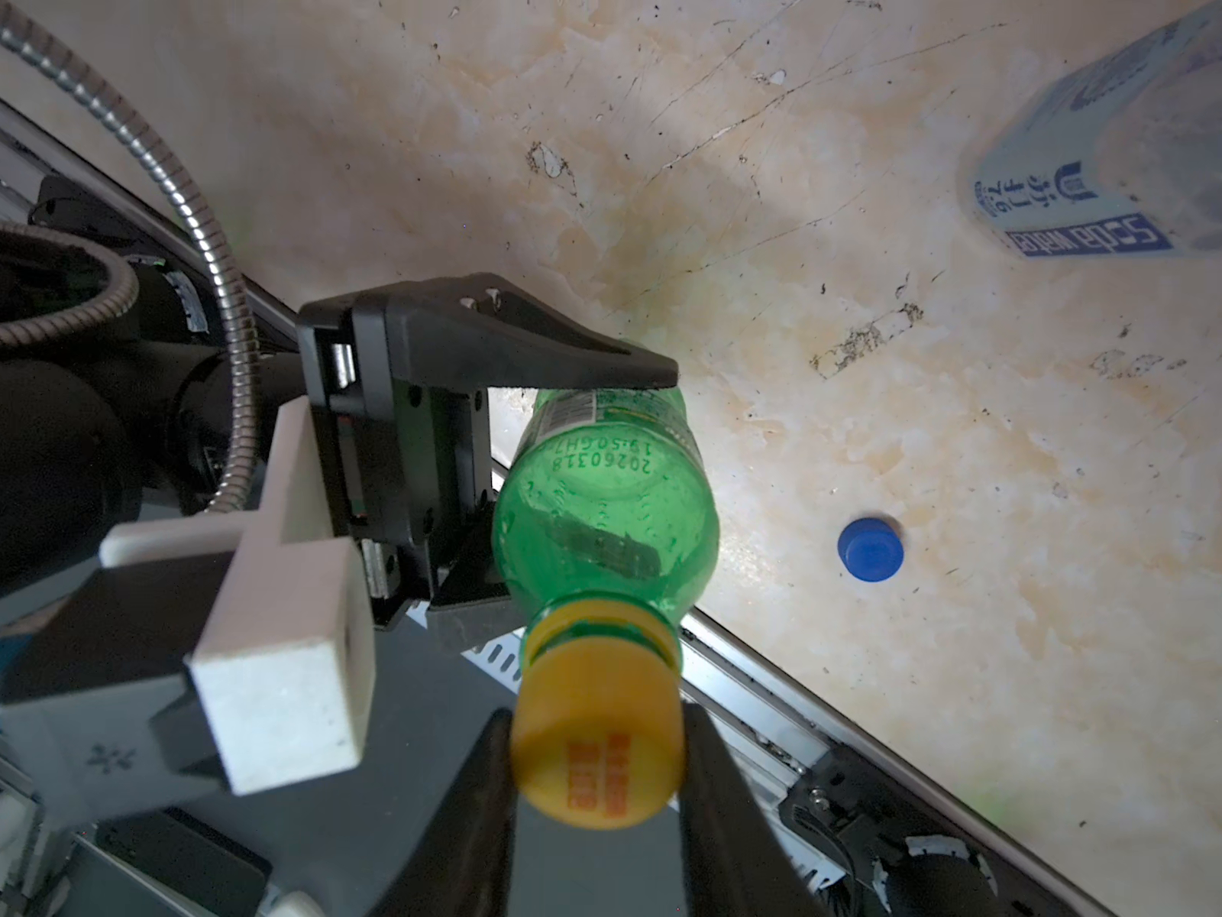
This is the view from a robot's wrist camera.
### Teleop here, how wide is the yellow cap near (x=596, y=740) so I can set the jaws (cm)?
2.7 centimetres

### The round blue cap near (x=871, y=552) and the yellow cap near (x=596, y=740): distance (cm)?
26.4 centimetres

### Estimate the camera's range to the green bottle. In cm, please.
11.7 centimetres

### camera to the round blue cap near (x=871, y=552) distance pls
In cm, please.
29.0 centimetres

